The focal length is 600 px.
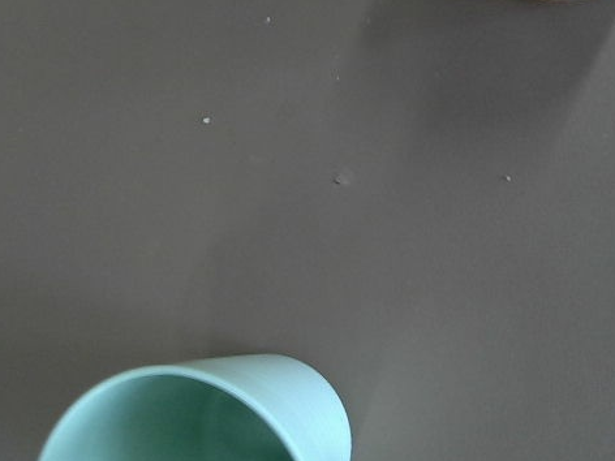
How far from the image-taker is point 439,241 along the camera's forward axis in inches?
7.75

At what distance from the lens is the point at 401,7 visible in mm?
201

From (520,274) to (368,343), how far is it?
54mm

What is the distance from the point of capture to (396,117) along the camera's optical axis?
0.660ft

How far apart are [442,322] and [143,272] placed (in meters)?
0.108

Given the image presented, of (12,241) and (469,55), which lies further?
(12,241)

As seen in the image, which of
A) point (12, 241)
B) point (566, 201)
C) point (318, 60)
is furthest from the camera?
point (12, 241)

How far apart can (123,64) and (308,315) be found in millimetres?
118

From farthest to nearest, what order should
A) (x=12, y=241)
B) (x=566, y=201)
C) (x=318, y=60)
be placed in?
(x=12, y=241) → (x=318, y=60) → (x=566, y=201)

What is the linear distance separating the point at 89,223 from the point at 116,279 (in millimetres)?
24

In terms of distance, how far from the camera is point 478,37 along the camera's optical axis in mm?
195

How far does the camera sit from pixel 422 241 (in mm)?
198

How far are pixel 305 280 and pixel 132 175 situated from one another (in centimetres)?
7.7

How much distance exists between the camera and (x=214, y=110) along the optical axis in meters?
0.217

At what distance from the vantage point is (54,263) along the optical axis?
232 millimetres

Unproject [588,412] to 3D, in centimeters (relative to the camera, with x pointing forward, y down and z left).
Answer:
(18.5, 5.5, -8.5)

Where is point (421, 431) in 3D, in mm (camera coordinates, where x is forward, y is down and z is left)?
(197, 65, -37)

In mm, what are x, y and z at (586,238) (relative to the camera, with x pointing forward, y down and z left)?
(186, 3, -86)

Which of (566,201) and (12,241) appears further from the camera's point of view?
(12,241)

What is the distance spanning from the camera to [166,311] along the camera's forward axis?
22.0cm

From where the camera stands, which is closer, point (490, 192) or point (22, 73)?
point (490, 192)

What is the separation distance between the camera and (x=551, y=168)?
18.9 cm

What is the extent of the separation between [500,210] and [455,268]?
0.077 feet
